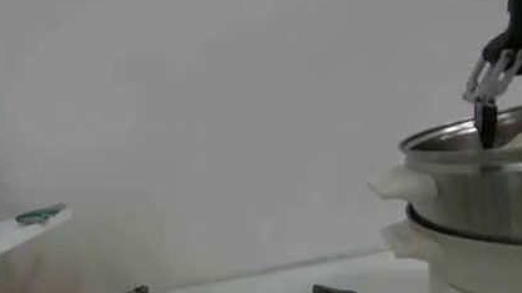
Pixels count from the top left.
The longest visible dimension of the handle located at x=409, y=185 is 59 mm.
